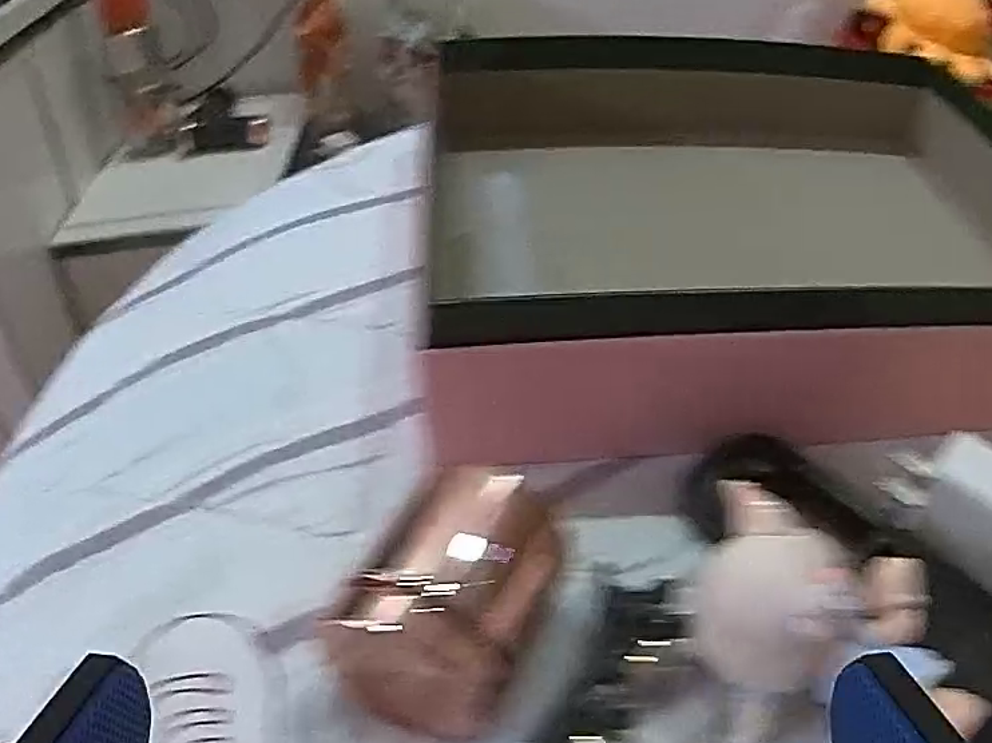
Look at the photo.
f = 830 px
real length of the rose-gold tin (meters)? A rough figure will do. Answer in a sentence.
The span of the rose-gold tin along its longest direction is 0.06 m.
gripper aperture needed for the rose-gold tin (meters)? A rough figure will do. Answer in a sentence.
A gripper closing on the rose-gold tin needs an opening of about 0.04 m.
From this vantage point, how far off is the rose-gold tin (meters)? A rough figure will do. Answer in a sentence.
From the viewpoint of this photo, the rose-gold tin is 0.17 m away.
